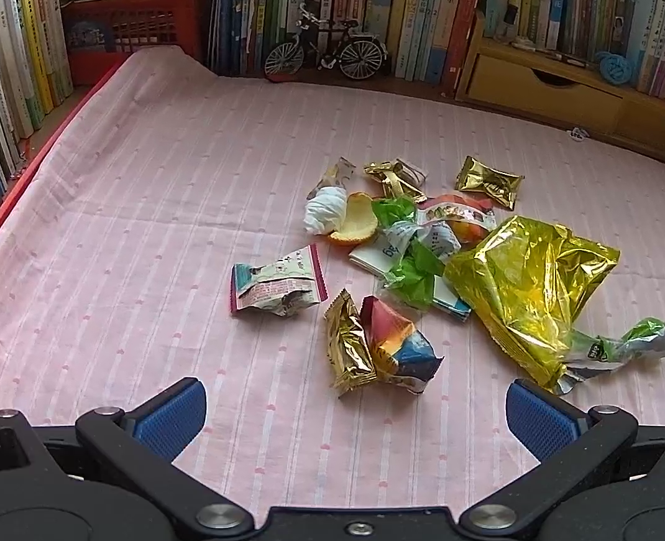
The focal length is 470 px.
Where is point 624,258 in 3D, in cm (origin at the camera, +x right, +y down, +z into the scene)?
(33.1, -1.4, 45.2)

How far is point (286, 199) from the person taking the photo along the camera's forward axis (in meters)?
0.459

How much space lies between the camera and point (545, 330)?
1.180 ft

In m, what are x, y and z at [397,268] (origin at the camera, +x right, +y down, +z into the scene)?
(0.053, -0.002, 0.378)

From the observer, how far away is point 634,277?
0.438 metres

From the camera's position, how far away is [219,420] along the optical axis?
12.72 inches

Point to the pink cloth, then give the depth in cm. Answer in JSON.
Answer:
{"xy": [127, 226], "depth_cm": 42.3}

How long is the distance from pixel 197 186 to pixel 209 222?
0.054 metres

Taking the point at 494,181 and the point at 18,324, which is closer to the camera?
the point at 18,324

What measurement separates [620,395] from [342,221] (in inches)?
12.04

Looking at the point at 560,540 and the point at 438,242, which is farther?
the point at 438,242

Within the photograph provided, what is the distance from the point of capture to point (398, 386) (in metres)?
0.350

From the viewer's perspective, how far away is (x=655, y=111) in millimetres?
554

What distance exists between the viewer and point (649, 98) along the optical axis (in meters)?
0.547

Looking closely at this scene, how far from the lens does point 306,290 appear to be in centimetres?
37.0

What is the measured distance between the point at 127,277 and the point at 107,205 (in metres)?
0.100

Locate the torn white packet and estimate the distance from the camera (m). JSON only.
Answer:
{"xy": [276, 288], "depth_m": 0.364}

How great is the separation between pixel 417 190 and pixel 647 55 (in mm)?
434
